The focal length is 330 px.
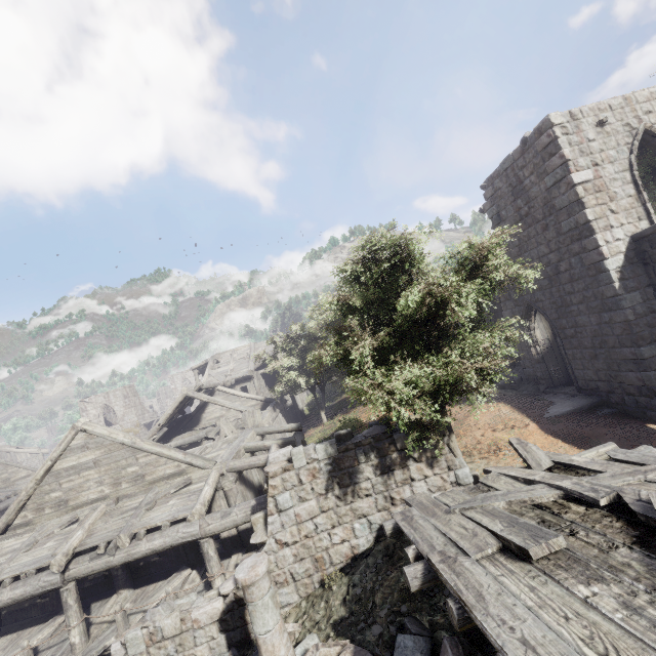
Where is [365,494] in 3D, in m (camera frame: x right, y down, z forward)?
(0.94, 4.19, 8.26)

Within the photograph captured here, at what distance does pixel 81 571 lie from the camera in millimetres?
9758

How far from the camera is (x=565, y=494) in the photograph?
514cm

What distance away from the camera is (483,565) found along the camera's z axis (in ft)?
13.4

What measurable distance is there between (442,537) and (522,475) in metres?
2.40

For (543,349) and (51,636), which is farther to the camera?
(543,349)

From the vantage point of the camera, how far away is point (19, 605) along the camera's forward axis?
37.9ft

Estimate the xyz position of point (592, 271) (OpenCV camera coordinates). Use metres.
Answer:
(8.74, -1.88, 10.82)

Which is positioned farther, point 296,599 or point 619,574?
point 296,599

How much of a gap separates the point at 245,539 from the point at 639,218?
56.0 feet

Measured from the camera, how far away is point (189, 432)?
23.6m

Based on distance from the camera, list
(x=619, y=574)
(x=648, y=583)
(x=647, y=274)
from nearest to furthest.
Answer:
1. (x=648, y=583)
2. (x=619, y=574)
3. (x=647, y=274)

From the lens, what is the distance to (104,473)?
12.3m

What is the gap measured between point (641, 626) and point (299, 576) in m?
7.18

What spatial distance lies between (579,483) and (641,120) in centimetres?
1262

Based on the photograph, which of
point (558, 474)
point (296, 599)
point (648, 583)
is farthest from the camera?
point (296, 599)

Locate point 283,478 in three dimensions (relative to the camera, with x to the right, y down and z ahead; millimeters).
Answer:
(-1114, 3752, 8195)

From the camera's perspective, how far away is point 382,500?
27.1 ft

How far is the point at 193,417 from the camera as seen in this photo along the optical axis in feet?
85.7

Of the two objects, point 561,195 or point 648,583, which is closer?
point 648,583

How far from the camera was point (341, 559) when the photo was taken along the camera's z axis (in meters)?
8.06

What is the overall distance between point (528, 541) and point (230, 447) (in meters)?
12.8

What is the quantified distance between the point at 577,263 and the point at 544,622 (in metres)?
11.7
